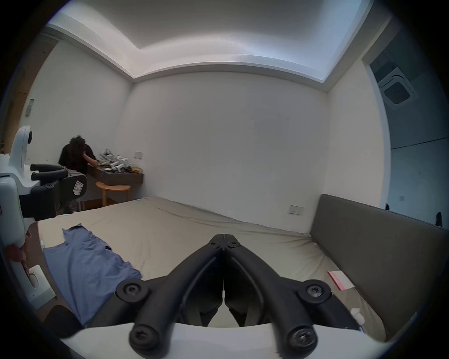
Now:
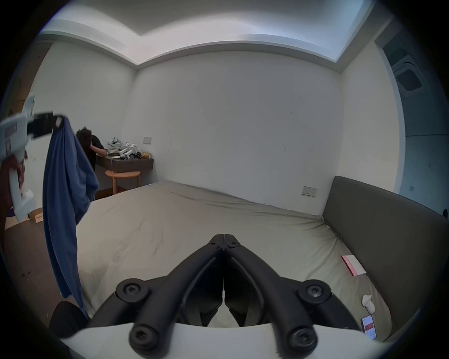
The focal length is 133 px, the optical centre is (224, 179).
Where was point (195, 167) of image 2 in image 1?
[184, 185]
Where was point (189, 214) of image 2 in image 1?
[175, 232]
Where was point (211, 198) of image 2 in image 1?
[198, 216]
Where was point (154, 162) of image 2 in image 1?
[144, 177]
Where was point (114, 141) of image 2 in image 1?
[106, 153]
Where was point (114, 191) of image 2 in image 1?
[104, 203]
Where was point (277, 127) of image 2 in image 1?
[265, 148]
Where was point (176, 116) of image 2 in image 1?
[168, 134]
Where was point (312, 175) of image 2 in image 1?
[298, 194]
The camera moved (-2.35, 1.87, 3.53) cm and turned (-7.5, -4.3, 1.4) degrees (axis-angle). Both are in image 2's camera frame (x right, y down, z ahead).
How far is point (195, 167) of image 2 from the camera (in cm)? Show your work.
In image 1: (184, 185)
Lens distortion: small
Without the rotation = (184, 185) rotated by (7.5, 4.3, -1.4) degrees = (195, 168)
Disparity in y = 168 - 167 = 1 px, too small to triangulate
Depth by eye ≈ 153.1 cm
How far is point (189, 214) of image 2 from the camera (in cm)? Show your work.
In image 1: (175, 232)
Lens distortion: too large to triangulate
Depth by eye ≈ 91.8 cm
